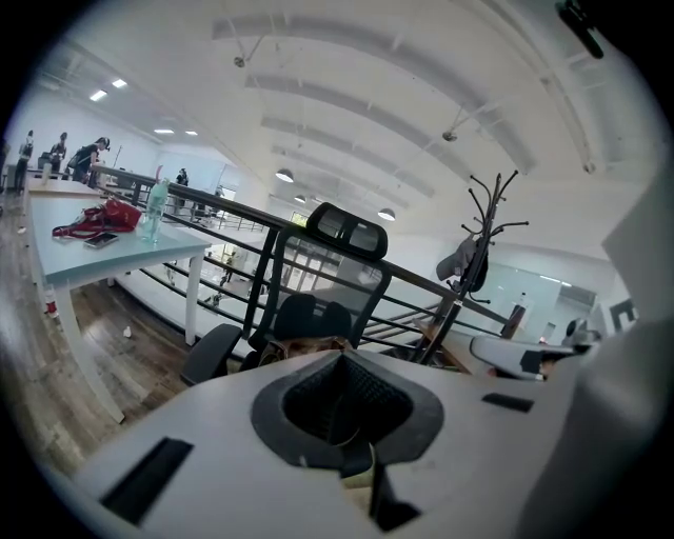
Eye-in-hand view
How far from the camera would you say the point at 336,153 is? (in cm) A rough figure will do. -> approximately 380 centimeters
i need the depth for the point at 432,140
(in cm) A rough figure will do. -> approximately 226 centimeters
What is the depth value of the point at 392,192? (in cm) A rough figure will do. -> approximately 469 centimeters
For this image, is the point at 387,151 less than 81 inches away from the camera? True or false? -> false
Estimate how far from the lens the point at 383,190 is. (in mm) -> approximately 4728 millimeters
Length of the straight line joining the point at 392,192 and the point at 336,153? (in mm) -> approximately 2126 millimeters
